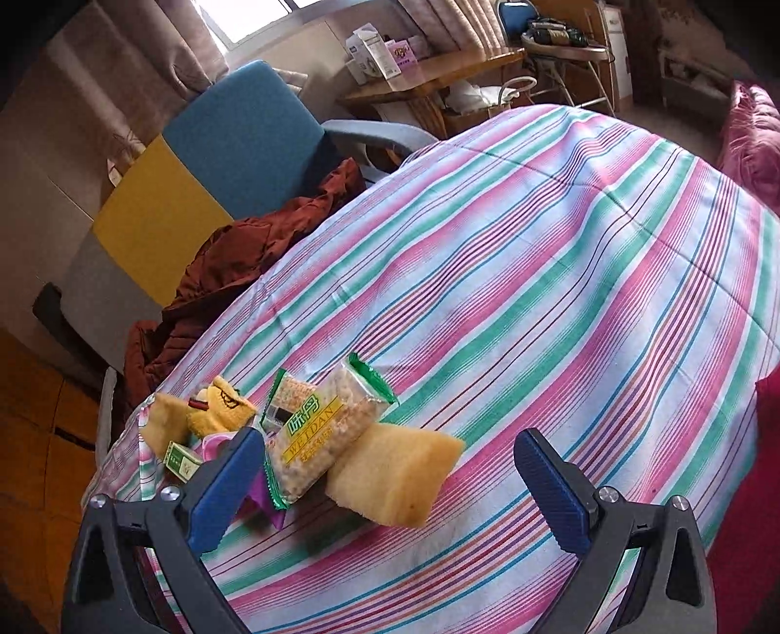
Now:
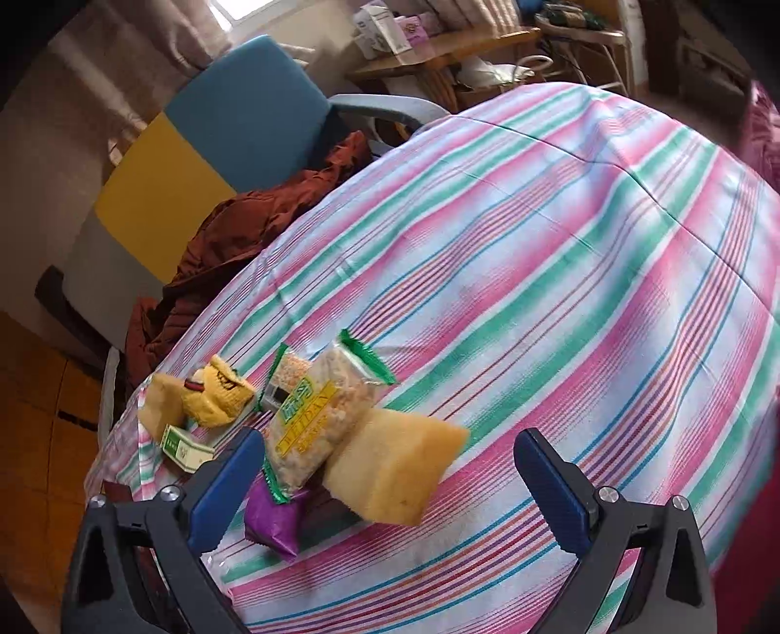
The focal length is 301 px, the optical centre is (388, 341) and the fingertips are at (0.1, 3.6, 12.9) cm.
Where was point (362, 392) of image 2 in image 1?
[365, 408]
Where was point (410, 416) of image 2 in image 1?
[408, 428]
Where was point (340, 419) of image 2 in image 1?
[342, 432]
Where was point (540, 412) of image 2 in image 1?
[523, 420]
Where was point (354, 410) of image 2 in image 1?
[357, 425]
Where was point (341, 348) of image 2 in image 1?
[348, 369]
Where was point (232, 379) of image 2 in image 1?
[235, 398]
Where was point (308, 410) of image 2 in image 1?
[314, 423]
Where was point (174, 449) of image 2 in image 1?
[178, 465]
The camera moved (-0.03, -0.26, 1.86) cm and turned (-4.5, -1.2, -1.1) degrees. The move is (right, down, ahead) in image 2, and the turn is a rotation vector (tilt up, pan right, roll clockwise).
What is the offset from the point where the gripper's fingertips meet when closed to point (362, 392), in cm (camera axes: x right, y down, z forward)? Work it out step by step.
Same point in image 1: (365, 408)
Lens distortion: small
With the camera's turn undone = (365, 408) rotated by (4.5, 1.2, 1.1) degrees = (371, 383)
Shift in x = 371 − 362 = 9 px, too small to triangulate
Depth by eye ≈ 15.9 cm
Right of the camera = (x − centre x) × depth / focal length = (362 − 388) × 15.9 / 301 = -1.4 cm
Down from the camera = (y − centre y) × depth / focal length = (392 − 341) × 15.9 / 301 = 2.7 cm
Offset = (right, down, depth) − fingertips = (-1.4, 2.7, 15.9) − (0.1, 3.6, 12.9) = (-1.5, -0.9, 3.0) cm
Between the fingers? no
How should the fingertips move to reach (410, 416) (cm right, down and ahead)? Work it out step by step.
Same point in image 1: (408, 428)
Lens distortion: too large to triangulate
Depth by eye ≈ 14.5 cm
Right of the camera = (x − centre x) × depth / focal length = (410 − 388) × 14.5 / 301 = 1.1 cm
Down from the camera = (y − centre y) × depth / focal length = (416 − 341) × 14.5 / 301 = 3.6 cm
Offset = (right, down, depth) − fingertips = (1.1, 3.6, 14.5) − (0.1, 3.6, 12.9) = (1.0, 0.0, 1.6) cm
Between the fingers? no
